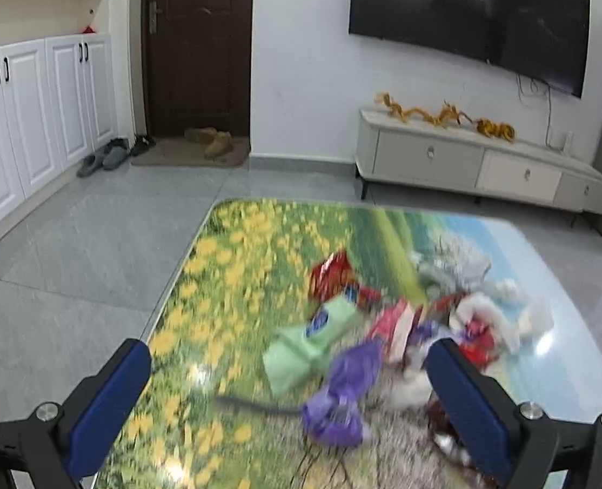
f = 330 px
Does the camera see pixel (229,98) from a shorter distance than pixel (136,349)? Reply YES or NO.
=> NO.
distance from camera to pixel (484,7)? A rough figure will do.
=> About 1.2 m.
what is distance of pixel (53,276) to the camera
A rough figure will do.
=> About 1.0 m.
